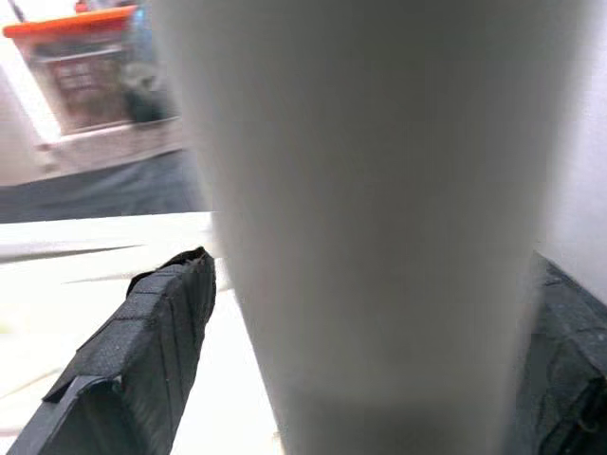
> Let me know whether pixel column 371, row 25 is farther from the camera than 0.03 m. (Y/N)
Y.
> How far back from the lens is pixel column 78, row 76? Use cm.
About 92.6 cm from the camera.
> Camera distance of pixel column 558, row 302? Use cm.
I'd estimate 6.9 cm.
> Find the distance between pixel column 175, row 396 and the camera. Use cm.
It's about 7.3 cm away.
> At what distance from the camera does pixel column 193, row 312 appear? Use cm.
8.6 cm or so.
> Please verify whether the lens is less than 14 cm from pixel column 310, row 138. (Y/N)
Y.
